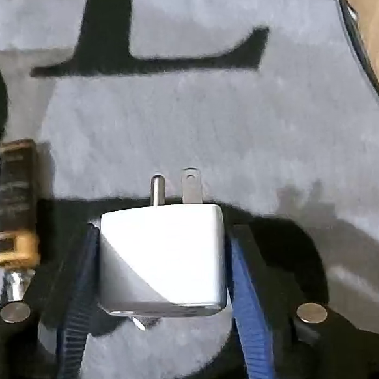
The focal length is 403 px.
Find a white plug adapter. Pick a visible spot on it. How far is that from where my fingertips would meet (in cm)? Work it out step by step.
Where the fingertips would meet: pixel (163, 251), depth ≈ 12.9 cm
White plug adapter: pixel (164, 261), depth ≈ 10.6 cm
Ahead = object depth − fingertip depth = 10.6 − 12.9 = -2.3 cm
Right of the fingertips ≈ 0.0 cm
Down from the fingertips ≈ -0.4 cm
Straight-line distance = √(ahead² + right² + down²) = √((-2.3)² + 0.0² + (-0.4)²) = 2.3 cm
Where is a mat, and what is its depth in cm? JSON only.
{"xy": [236, 125], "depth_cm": 23.9}
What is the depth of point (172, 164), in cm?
22.3
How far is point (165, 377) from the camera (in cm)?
14.6
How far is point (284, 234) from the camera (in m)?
0.19
